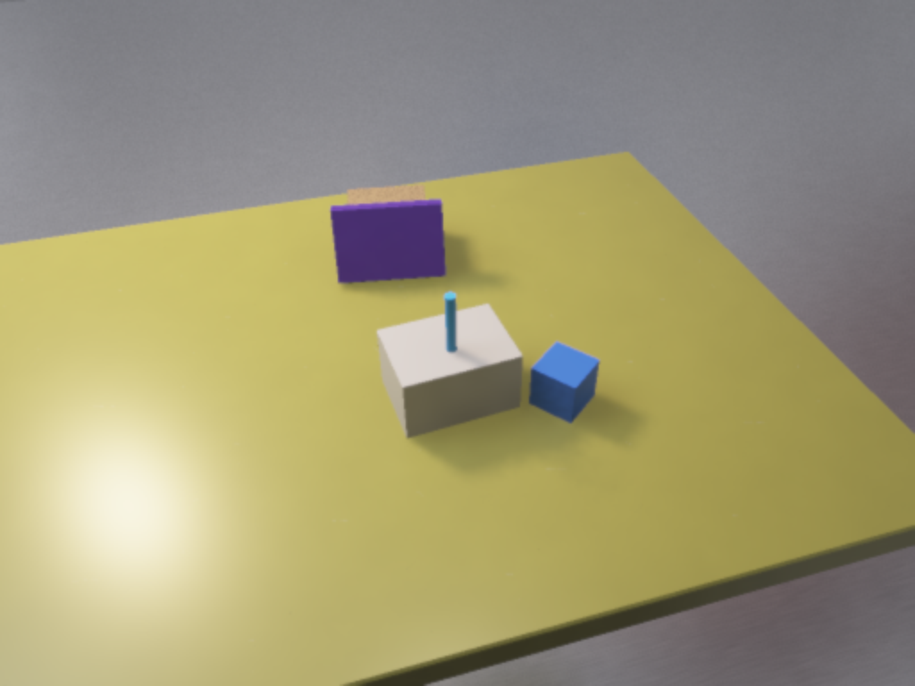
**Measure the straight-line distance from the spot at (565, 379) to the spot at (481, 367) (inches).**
3

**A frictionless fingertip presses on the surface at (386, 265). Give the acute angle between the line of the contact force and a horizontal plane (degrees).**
16

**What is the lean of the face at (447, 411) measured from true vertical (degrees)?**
0

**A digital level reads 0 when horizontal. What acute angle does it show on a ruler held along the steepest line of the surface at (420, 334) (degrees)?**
0

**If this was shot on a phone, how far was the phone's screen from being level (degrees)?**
49

